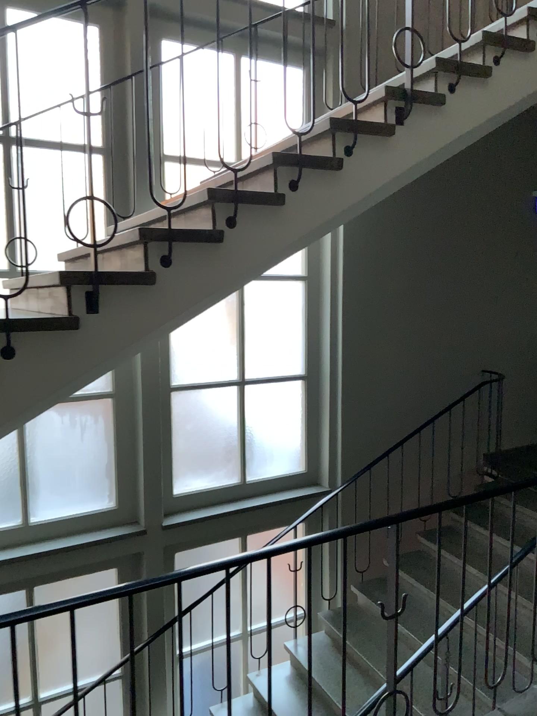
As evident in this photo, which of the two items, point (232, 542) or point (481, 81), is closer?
point (481, 81)

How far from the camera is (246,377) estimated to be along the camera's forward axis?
191 inches

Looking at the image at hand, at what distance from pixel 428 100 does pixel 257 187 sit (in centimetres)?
106

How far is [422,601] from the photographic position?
165 inches

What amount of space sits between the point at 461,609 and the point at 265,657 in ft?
2.87

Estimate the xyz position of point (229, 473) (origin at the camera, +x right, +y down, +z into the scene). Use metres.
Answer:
(-0.31, 1.00, 4.88)

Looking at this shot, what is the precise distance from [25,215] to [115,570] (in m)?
2.49

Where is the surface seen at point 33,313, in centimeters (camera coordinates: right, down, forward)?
(-83, -13, 211)

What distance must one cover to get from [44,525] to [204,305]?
2.47 m

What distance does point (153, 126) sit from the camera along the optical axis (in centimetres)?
410

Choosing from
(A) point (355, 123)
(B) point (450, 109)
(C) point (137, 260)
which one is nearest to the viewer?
(C) point (137, 260)

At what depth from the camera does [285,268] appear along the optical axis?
4.95 meters

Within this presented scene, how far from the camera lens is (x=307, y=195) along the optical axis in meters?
2.62

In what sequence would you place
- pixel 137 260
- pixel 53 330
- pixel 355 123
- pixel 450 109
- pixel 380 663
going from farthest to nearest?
1. pixel 380 663
2. pixel 450 109
3. pixel 355 123
4. pixel 137 260
5. pixel 53 330

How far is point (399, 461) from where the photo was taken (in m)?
4.98

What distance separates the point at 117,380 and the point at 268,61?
8.92 ft

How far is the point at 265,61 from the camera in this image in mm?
4629

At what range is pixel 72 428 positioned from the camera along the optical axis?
4172mm

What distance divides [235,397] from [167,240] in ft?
8.40

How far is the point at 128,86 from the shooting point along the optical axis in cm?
402

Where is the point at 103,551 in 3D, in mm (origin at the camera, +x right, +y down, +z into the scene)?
(-1153, 1413, 4191)

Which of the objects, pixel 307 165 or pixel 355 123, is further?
pixel 355 123

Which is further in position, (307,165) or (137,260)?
(307,165)
